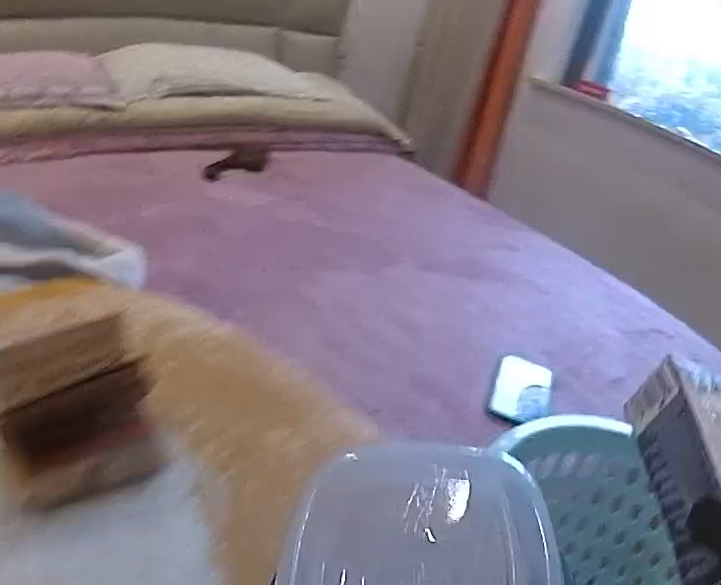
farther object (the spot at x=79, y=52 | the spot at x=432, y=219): spot at x=79, y=52
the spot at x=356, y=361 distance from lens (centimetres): 76.7
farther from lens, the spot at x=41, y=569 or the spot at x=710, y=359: spot at x=710, y=359
